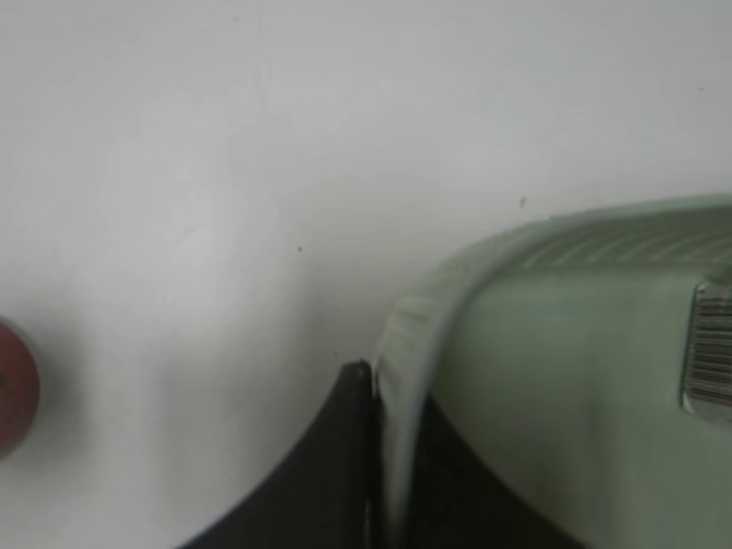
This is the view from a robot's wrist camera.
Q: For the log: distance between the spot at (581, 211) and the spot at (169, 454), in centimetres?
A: 18.5 cm.
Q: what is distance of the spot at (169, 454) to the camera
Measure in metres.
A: 0.205 m.
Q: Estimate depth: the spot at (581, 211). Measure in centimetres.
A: 23.1 cm.
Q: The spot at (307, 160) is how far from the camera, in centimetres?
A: 21.2 cm.
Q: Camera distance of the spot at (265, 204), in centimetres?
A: 21.0 cm.
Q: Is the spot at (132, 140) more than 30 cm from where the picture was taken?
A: No.
